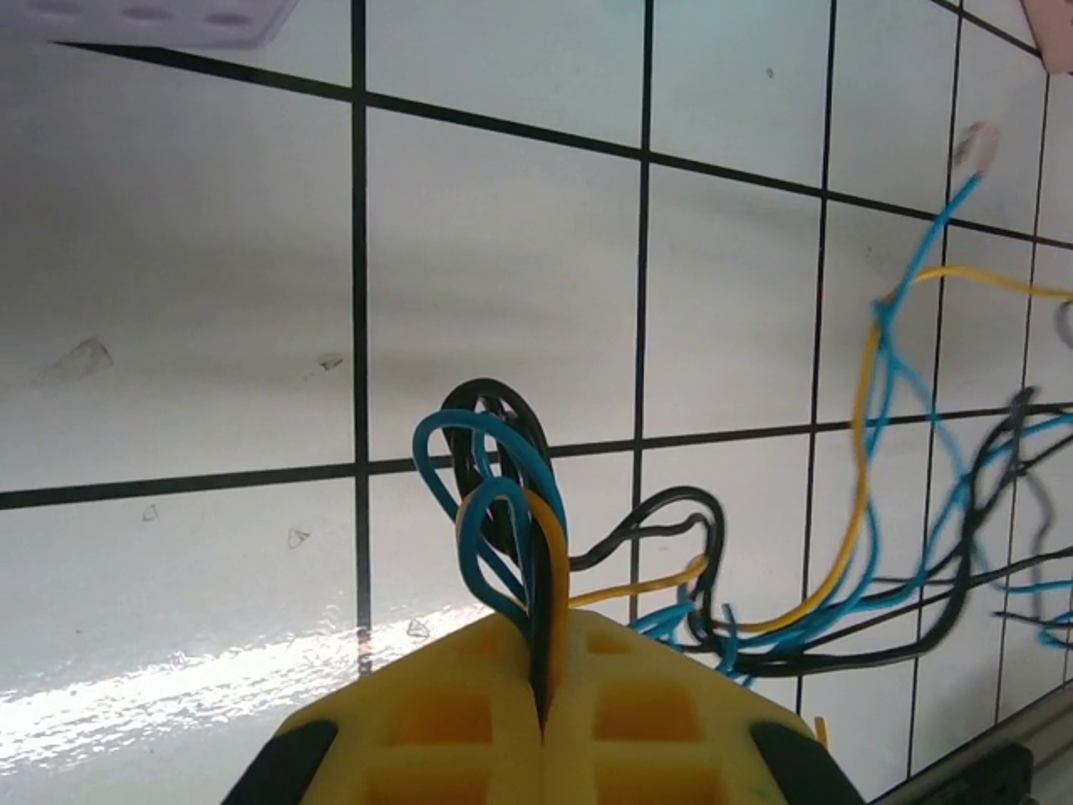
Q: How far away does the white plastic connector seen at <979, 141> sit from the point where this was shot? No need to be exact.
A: around 13 in
